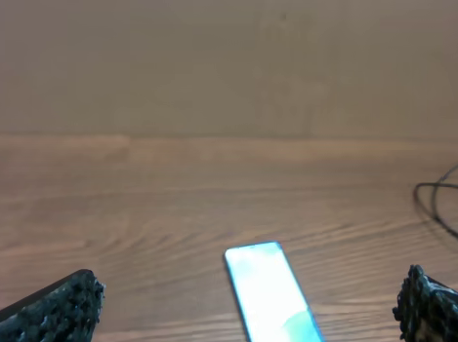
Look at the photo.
sideways and up-down end effector shift to the phone at (279,322): Right 0.03 m, down 0.22 m
axial distance tip to the phone at (279,322): 0.16 m
